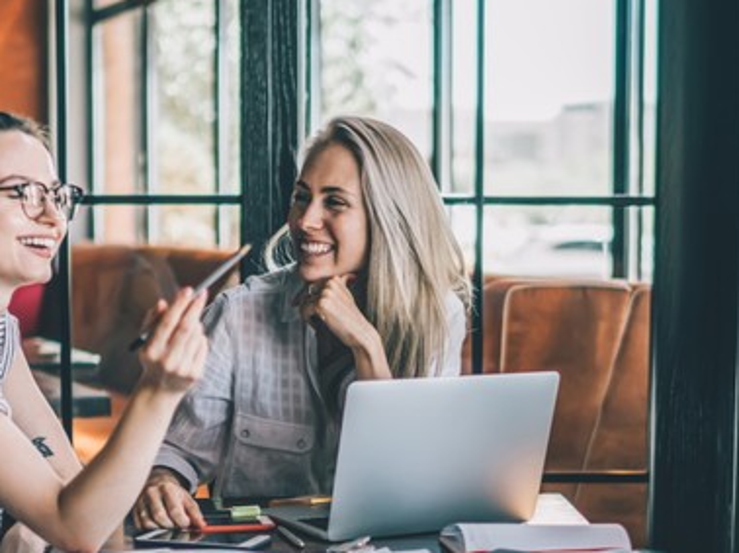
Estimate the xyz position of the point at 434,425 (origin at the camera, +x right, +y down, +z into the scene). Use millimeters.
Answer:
(87, 198, 1818)

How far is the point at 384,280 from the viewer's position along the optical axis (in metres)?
2.39

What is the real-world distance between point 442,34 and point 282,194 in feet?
1.52

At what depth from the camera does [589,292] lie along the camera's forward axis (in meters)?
3.24

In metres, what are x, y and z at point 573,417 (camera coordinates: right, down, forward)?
(0.46, 0.32, 3.06)

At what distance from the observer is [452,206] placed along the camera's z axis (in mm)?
2743

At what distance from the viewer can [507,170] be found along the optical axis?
735 cm

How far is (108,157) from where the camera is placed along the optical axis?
837cm

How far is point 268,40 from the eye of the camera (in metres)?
2.59

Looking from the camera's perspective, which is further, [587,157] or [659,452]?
[587,157]

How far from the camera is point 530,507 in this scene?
1934mm

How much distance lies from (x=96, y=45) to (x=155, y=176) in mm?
844

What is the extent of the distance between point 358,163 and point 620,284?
0.96 m

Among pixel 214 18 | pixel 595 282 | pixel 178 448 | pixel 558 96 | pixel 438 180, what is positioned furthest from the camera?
pixel 214 18

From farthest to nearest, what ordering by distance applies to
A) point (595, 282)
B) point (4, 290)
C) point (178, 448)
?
point (595, 282) > point (178, 448) > point (4, 290)

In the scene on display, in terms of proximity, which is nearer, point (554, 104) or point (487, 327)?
point (487, 327)

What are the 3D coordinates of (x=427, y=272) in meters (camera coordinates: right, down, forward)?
(0.10, -0.01, 2.44)

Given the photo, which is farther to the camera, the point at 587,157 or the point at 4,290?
the point at 587,157

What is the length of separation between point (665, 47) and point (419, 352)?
743 millimetres

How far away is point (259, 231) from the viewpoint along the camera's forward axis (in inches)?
103

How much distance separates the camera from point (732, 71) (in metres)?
2.50

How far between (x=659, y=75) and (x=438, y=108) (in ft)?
1.67

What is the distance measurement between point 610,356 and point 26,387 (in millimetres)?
1546
